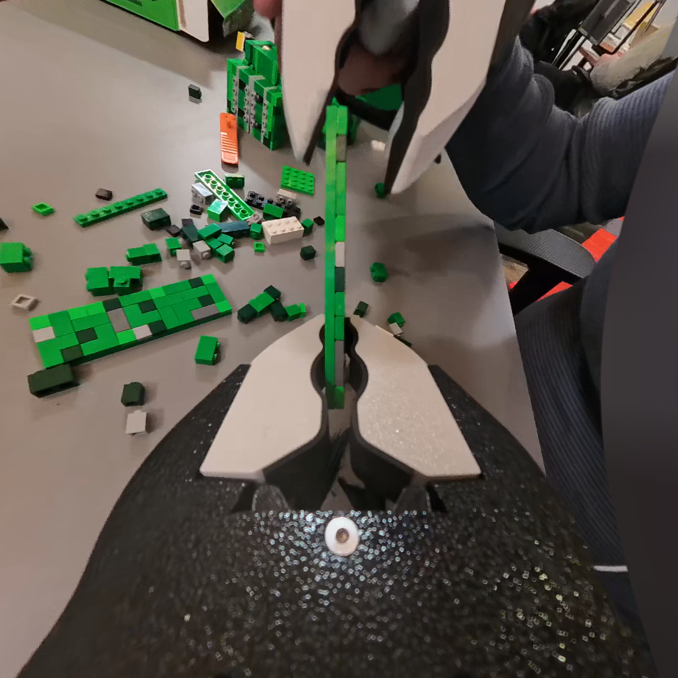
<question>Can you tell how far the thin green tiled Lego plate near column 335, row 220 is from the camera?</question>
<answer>roughly 91 mm</answer>
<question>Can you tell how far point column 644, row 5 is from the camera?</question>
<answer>roughly 2722 mm</answer>
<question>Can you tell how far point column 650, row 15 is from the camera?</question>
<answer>roughly 2708 mm</answer>
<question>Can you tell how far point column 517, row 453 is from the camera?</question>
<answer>roughly 68 mm</answer>
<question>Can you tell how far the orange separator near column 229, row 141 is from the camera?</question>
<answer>roughly 280 mm</answer>
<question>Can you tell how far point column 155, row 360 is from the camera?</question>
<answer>roughly 166 mm</answer>
